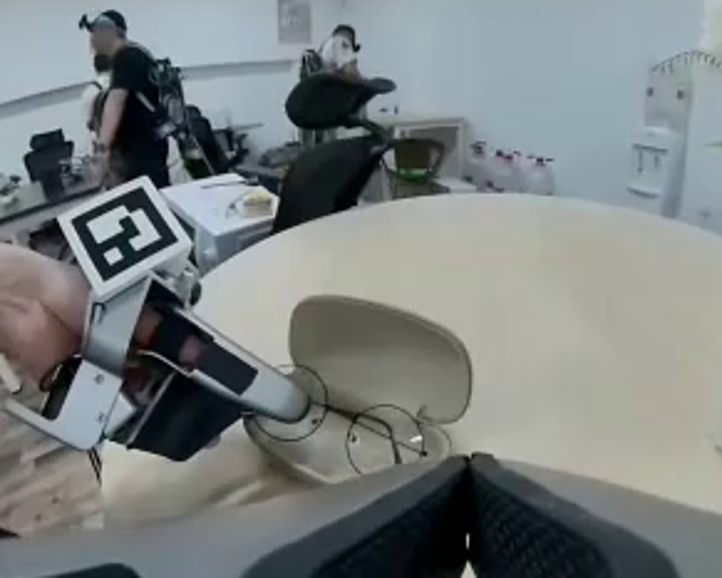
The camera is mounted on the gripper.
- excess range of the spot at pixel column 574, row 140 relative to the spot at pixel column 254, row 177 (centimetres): 97
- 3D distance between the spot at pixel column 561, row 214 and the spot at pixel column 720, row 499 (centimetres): 66
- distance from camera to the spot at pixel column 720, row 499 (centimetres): 17
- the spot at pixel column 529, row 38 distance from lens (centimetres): 237
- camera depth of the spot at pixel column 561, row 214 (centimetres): 71
